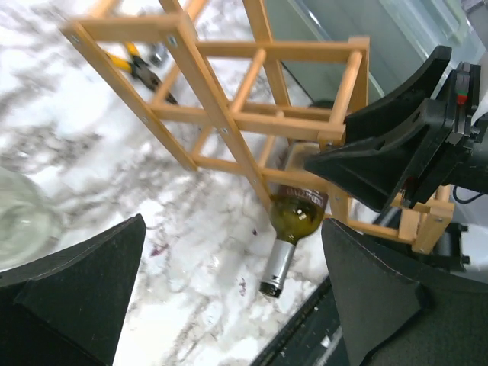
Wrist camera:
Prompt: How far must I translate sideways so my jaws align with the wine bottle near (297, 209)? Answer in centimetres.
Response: That's 7.3 centimetres to the right.

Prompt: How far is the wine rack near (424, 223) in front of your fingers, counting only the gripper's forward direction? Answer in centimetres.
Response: About 9.8 centimetres, forward only.

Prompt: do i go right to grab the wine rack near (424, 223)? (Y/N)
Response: Y

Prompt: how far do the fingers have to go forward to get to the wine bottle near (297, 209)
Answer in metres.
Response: 0.143 metres ahead.

